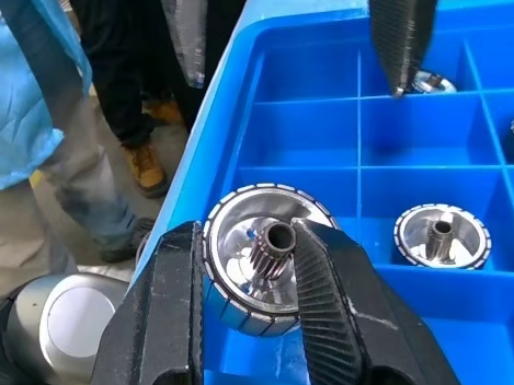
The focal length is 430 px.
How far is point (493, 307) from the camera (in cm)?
15.5
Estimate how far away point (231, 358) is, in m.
0.179
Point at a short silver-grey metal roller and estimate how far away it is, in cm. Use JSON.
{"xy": [261, 258], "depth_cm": 10.3}
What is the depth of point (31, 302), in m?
0.341
